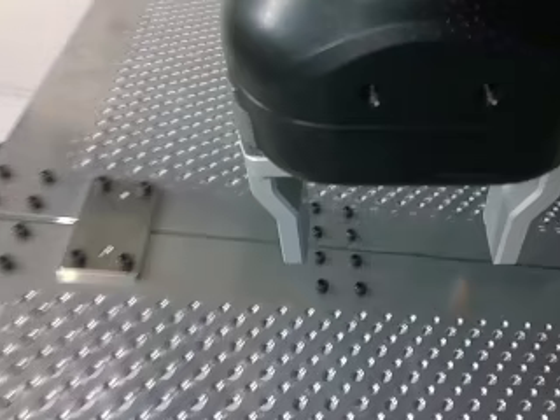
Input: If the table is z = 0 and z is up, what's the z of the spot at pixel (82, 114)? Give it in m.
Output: About 0.000 metres.
